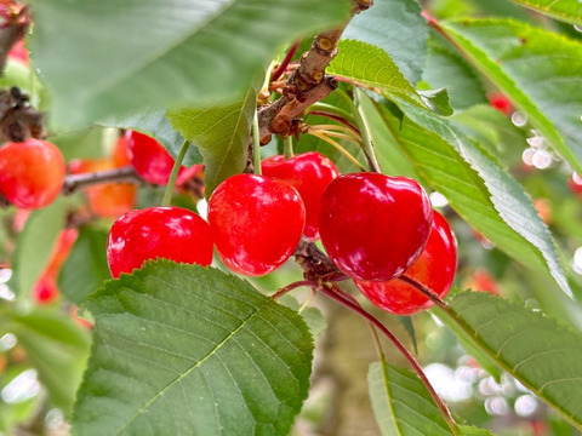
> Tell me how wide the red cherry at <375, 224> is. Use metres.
0.024 m
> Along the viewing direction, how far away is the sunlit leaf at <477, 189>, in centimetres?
24.6 cm
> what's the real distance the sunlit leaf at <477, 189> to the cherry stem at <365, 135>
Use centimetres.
3.2 cm
